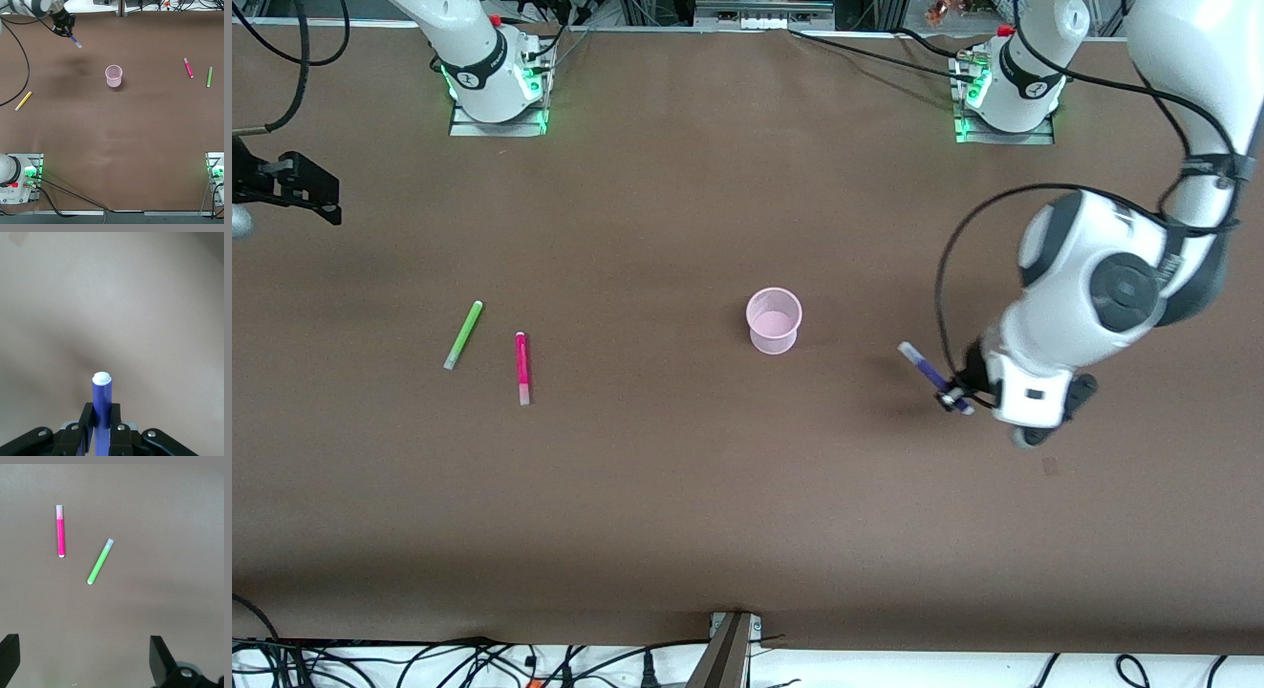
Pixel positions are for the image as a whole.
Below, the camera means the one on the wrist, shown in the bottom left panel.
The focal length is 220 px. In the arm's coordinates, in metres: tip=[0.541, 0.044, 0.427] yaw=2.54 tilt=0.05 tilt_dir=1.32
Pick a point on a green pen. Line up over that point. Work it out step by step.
Green pen: at (100, 562)
Where the gripper would land: (93, 556)
Error right in the picture ≈ 0.020 m
Error up in the picture ≈ -0.017 m
Picture right, in the arm's axes = (cos(yaw), sin(yaw)) = (cos(2.54), sin(2.54)) = (-0.824, 0.566)
Picture up, in the arm's axes = (-sin(yaw), cos(yaw)) = (-0.566, -0.824)
Move = error right × picture right + error up × picture up = 0.020 × (-0.824, 0.566) + (-0.017) × (-0.566, -0.824) = (-0.007, 0.025) m
New position = tip + move = (0.541, 0.044) + (-0.007, 0.025) = (0.534, 0.069) m
Distance to move = √((-0.007)² + 0.025²) = 0.026 m
Lined up before moving (within 0.02 m)? 0.026 ≥ 0.02, so no
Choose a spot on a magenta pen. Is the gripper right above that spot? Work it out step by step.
Magenta pen: at (61, 534)
Where the gripper would land: (93, 556)
Error right in the picture ≈ -0.080 m
Error up in the picture ≈ 0.059 m
Picture right, in the arm's axes = (cos(yaw), sin(yaw)) = (cos(2.54), sin(2.54)) = (-0.824, 0.566)
Picture up, in the arm's axes = (-sin(yaw), cos(yaw)) = (-0.566, -0.824)
Move = error right × picture right + error up × picture up = -0.080 × (-0.824, 0.566) + 0.059 × (-0.566, -0.824) = (0.033, -0.094) m
New position = tip + move = (0.541, 0.044) + (0.033, -0.094) = (0.574, -0.050) m
Distance to move = √(0.033² + (-0.094)²) = 0.100 m
Lined up (within 0.02 m)? 0.100 ≥ 0.02, so no
